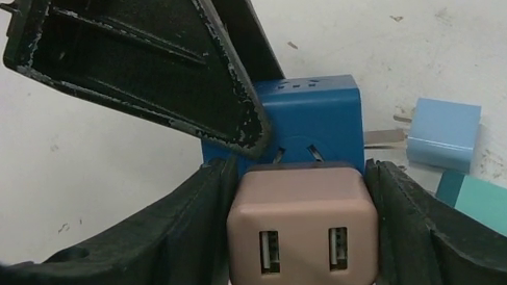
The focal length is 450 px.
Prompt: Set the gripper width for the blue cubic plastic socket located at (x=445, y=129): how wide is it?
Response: 4.1 centimeters.

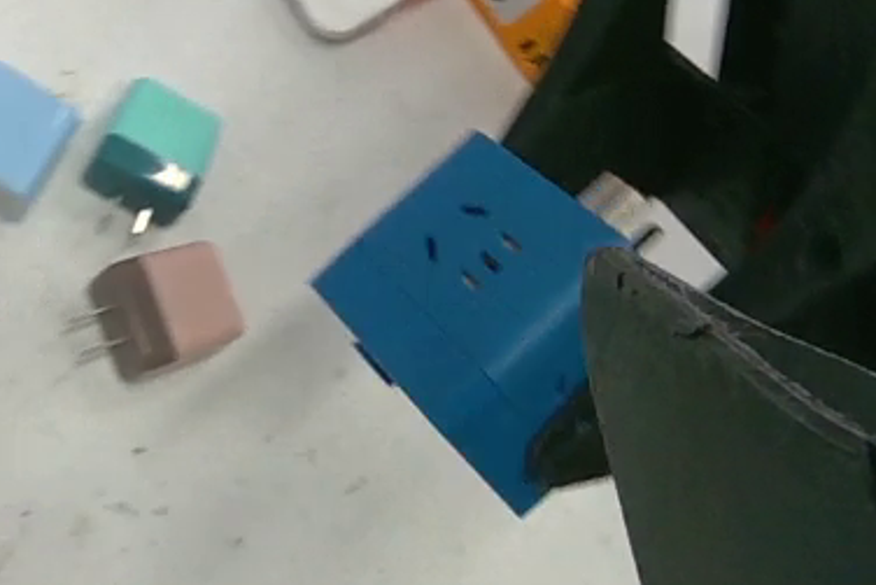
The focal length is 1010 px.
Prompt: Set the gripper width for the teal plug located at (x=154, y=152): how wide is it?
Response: 4.0 centimeters.

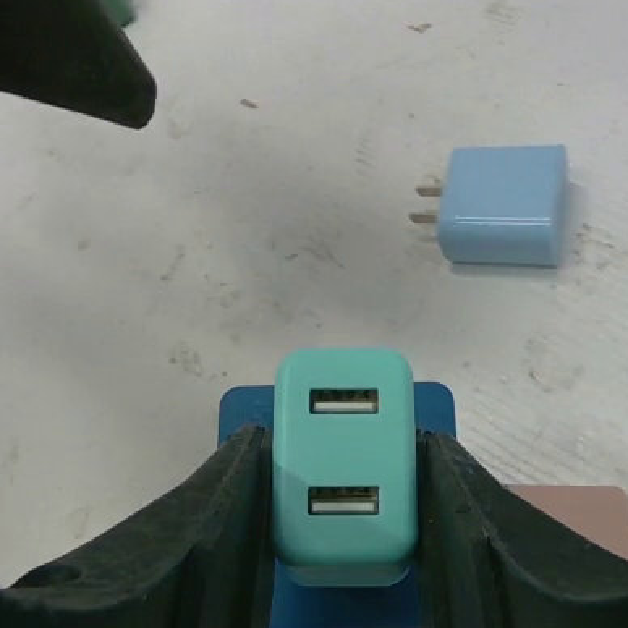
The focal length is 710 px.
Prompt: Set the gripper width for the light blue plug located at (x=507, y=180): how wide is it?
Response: 4.4 centimeters.

